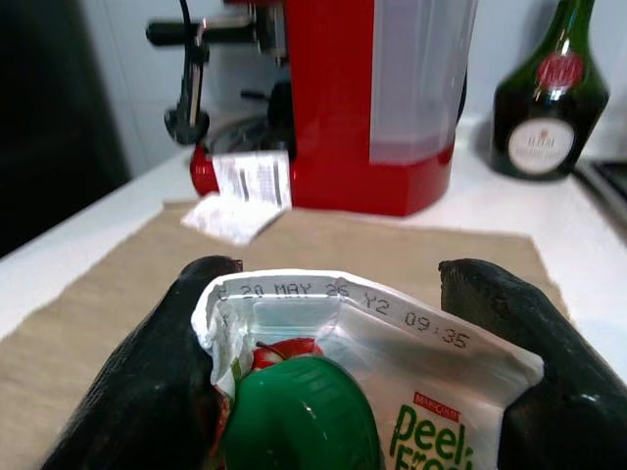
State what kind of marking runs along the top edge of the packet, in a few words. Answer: A printed date and time
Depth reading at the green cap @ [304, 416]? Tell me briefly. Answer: Roughly 2.4 inches from the viewpoint.
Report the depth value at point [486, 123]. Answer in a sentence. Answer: The depth is 19.2 inches.
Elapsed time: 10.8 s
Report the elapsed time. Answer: The elapsed time is 10.8 seconds.
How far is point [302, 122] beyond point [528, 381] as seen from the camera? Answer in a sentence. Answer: That's about 10.9 inches.
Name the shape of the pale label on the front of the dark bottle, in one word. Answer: Round
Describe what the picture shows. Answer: A gripper with black fingers holds a printed foil packet and a rounded green object above a counter, with a red machine, a crumpled slip of paper and a dark bottle in the background.
